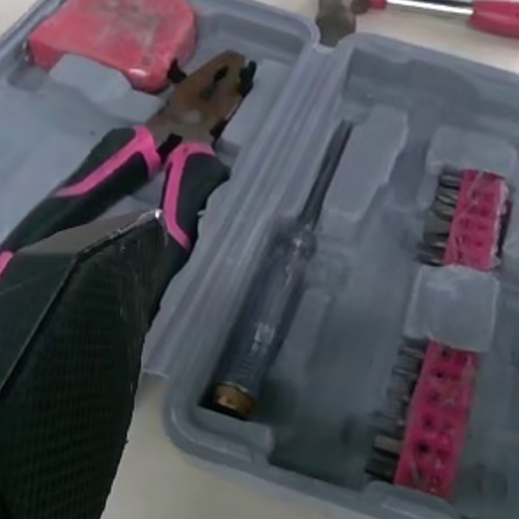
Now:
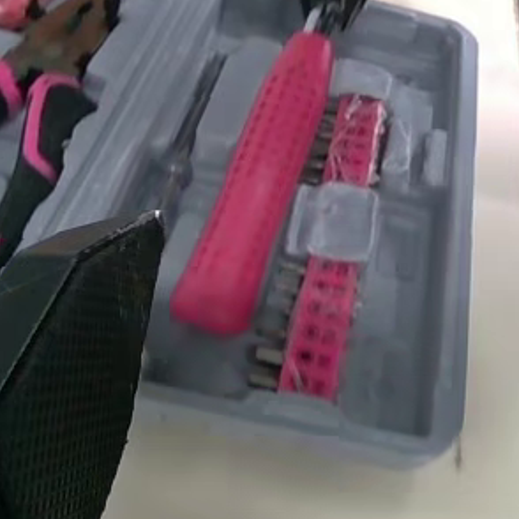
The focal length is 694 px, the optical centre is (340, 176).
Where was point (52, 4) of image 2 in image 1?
[190, 66]
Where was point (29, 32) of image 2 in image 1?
[170, 96]
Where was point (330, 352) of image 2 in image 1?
[447, 446]
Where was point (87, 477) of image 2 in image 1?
on the gripper
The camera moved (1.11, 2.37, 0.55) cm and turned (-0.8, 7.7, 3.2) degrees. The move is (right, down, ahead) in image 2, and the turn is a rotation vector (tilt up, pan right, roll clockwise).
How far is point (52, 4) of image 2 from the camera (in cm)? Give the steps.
Match in image 1: (190, 66)
Lens distortion: small
Without the rotation = (190, 66) rotated by (0.8, -7.7, -3.2) degrees = (82, 63)
Shift in y = 63 − 4 = 59 px
Pixels from centre = 63 − 176 = -113 px
Depth = (focal length × move down − pixels from centre × move ahead) ÷ shift = (694 × 2.37 − (-113) × 0.55) ÷ 59 = (1644.78 − (-62.15)) ÷ 59 = 1706.93 ÷ 59 = 28.9 cm
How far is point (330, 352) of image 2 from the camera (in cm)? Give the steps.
Match in image 1: (447, 446)
Lens distortion: small
Without the rotation = (447, 446) rotated by (0.8, -7.7, -3.2) degrees = (367, 428)
Shift in y = 428 − 352 = 76 px
Pixels from centre = 428 − 176 = 252 px
Depth = (focal length × move down − pixels from centre × move ahead) ÷ shift = (694 × 2.37 − 252 × 0.55) ÷ 76 = (1644.78 − 138.6) ÷ 76 = 1506.18 ÷ 76 = 19.8 cm
